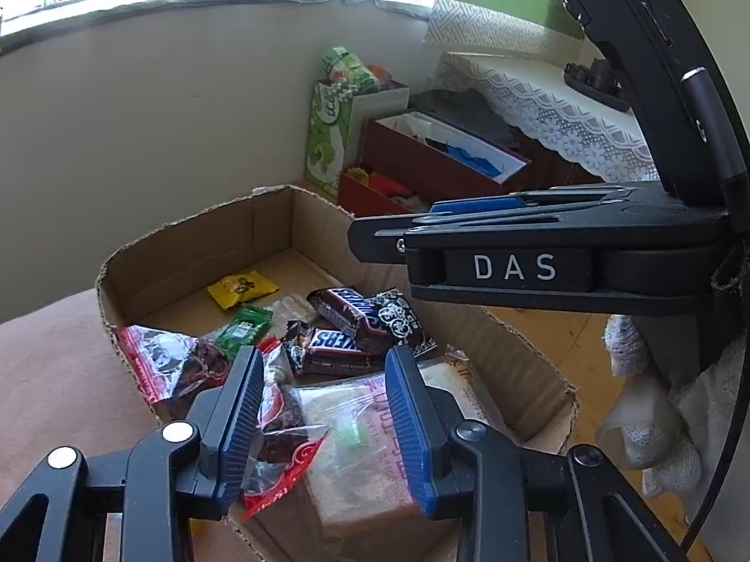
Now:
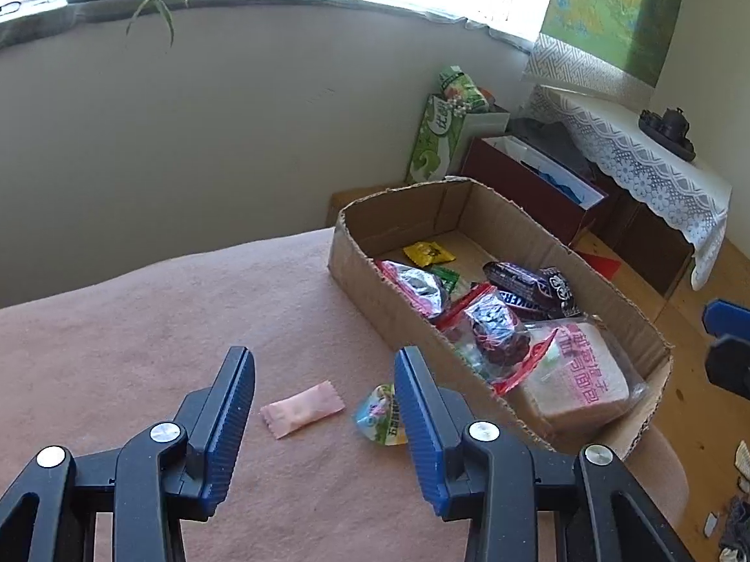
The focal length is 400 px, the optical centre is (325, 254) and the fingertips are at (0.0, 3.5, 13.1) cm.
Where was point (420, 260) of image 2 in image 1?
[225, 300]
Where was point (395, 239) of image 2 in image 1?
[199, 277]
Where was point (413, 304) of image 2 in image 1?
[141, 387]
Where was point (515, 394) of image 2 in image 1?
[283, 505]
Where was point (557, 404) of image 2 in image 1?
[360, 504]
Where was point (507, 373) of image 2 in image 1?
[270, 481]
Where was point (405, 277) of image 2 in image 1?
[148, 346]
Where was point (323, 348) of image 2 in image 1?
[102, 424]
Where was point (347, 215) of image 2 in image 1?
[109, 268]
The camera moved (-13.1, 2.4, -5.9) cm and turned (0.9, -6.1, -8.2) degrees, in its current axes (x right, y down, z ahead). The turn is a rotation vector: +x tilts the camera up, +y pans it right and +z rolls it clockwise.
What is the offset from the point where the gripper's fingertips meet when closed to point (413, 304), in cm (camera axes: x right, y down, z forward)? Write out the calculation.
In image 1: (141, 387)
Lens distortion: too large to triangulate
Depth: about 23.4 cm
Right of the camera: about 5.3 cm
Down from the camera: about 3.0 cm
From the fingertips = (right, down, depth) - fingertips = (5.3, 3.0, 23.4) - (0.0, 3.5, 13.1) = (5.3, -0.5, 10.3) cm
Between the fingers? no
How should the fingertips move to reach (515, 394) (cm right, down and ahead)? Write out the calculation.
In image 1: (283, 505)
Lens distortion: too large to triangulate
Depth: about 22.4 cm
Right of the camera: about 12.2 cm
Down from the camera: about 9.0 cm
From the fingertips = (right, down, depth) - fingertips = (12.2, 9.0, 22.4) - (0.0, 3.5, 13.1) = (12.2, 5.5, 9.3) cm
Between the fingers? no
